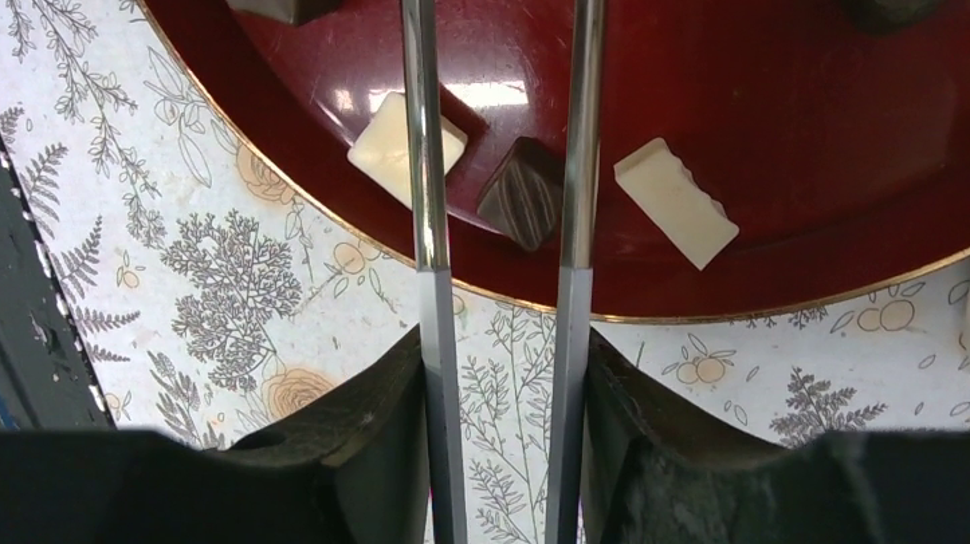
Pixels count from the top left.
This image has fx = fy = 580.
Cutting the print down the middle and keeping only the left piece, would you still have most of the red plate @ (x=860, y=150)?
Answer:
no
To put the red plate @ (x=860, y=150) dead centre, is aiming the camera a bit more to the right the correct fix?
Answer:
yes
